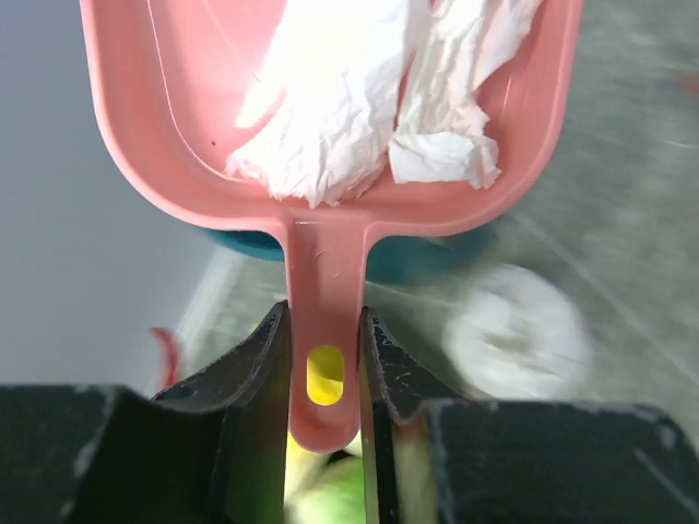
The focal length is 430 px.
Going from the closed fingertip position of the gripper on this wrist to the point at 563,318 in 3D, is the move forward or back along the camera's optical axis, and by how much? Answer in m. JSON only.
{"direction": "forward", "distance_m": 0.173}

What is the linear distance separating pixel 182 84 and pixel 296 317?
0.287 feet

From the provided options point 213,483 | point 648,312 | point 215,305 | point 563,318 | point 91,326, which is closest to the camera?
point 213,483

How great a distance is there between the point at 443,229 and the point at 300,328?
5.5cm

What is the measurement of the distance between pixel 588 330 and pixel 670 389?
8.2 centimetres

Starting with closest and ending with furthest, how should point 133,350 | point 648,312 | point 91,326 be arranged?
point 648,312, point 91,326, point 133,350

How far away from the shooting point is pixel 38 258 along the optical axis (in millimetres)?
415

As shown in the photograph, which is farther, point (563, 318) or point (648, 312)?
point (648, 312)

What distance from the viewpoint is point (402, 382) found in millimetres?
81

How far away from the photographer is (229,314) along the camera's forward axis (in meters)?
0.601

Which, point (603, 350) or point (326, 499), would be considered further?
point (603, 350)

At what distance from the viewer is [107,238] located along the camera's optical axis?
0.464 m

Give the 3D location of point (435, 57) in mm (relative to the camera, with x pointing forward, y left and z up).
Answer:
(137, -28, 67)

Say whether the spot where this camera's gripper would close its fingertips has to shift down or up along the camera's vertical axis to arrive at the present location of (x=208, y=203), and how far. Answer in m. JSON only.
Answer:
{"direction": "up", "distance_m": 0.037}

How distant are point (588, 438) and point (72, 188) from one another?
0.483 m

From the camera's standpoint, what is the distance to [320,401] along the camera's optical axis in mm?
147

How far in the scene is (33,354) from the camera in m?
0.452

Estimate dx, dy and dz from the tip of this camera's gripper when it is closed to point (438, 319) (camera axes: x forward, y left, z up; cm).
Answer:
(33.4, -10.8, -4.4)

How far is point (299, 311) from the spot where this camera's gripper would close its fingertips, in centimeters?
1.6

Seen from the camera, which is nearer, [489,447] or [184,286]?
[489,447]

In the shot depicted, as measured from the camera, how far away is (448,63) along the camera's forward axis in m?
0.138

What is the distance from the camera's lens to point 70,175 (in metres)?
0.404

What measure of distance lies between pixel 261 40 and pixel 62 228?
15.03 inches

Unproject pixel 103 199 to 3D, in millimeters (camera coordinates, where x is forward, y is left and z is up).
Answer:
(441, 255, 68)

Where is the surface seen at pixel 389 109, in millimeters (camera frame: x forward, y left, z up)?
(141, -14, 51)

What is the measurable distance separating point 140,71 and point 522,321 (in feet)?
1.012

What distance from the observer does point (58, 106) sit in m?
0.371
